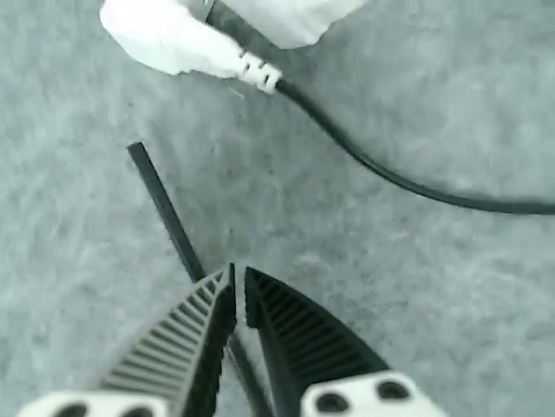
Depth to the spot at (x=528, y=351), please. Roughly is fine.
~16 centimetres
Depth to the spot at (x=218, y=248), please. Roughly is fine.
~17 centimetres
What's the z-distance of the spot at (x=337, y=336) from the camera? Roughly is fine.
~10 centimetres
How much distance separates the camera from the spot at (x=514, y=301)? Roughly is fine.
~16 centimetres
Of the spot at (x=13, y=294) and the spot at (x=451, y=243), which one is farther from the camera?
the spot at (x=13, y=294)
Find the depth of the spot at (x=475, y=300). Roughly is fine.
~16 centimetres
Give me the direct distance from the spot at (x=337, y=336) to the spot at (x=514, y=301). Roughly is fine.
~10 centimetres
